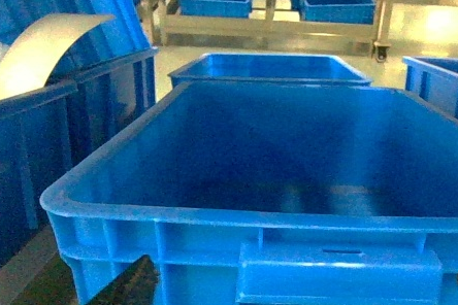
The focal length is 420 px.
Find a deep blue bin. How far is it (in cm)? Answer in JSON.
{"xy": [227, 67], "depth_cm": 103.0}
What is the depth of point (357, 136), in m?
0.624
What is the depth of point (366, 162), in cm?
63.8
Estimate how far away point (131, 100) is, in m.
0.880
